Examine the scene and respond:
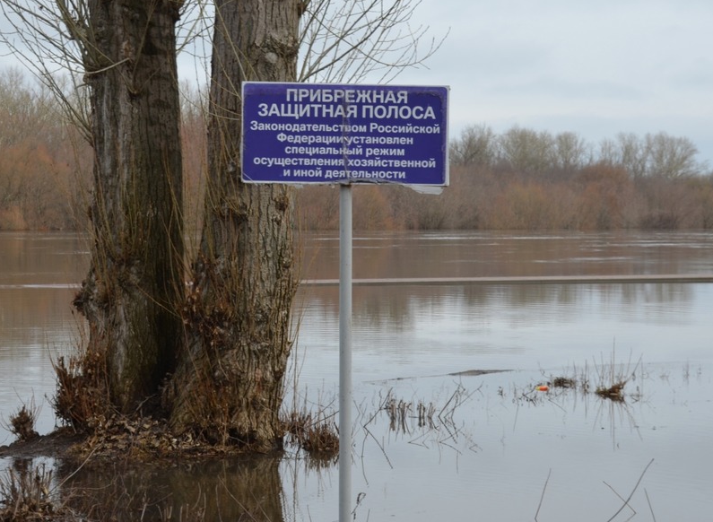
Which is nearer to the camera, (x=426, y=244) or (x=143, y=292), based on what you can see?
(x=143, y=292)

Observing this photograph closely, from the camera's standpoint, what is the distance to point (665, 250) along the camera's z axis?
4522cm

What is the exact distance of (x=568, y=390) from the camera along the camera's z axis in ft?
35.5

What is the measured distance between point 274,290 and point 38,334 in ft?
24.9

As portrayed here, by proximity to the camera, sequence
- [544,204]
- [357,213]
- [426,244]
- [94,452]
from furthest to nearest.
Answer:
[544,204] > [357,213] > [426,244] > [94,452]

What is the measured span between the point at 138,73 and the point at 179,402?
2714mm

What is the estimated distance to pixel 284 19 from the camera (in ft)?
26.2

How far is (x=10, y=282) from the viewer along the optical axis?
23.4m

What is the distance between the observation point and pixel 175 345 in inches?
349

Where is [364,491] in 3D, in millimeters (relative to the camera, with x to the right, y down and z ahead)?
(53, 1528, 6973)

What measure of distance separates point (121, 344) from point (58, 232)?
56.2 meters

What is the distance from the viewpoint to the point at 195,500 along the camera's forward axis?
6.70 meters

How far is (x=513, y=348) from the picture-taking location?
14074 mm

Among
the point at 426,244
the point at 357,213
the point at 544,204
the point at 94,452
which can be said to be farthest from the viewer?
the point at 544,204

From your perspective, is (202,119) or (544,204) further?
(544,204)

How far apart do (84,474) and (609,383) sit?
5940 millimetres

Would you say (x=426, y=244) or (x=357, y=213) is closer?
(x=426, y=244)

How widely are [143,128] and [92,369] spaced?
203 centimetres

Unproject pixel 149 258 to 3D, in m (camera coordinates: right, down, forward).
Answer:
(-1.72, -0.02, 8.66)

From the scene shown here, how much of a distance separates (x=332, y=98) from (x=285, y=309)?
9.97 feet

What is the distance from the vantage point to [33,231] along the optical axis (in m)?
64.0

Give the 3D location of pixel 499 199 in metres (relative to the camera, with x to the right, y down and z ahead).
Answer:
(10.83, -4.65, 79.22)

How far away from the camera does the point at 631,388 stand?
429 inches
